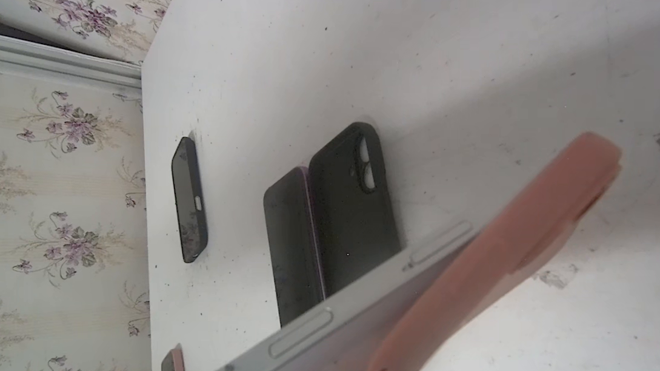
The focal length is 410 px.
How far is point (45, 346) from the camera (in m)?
0.676
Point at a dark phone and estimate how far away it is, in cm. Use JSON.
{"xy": [185, 163], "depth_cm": 54.2}
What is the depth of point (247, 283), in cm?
41.2
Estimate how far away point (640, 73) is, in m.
0.152
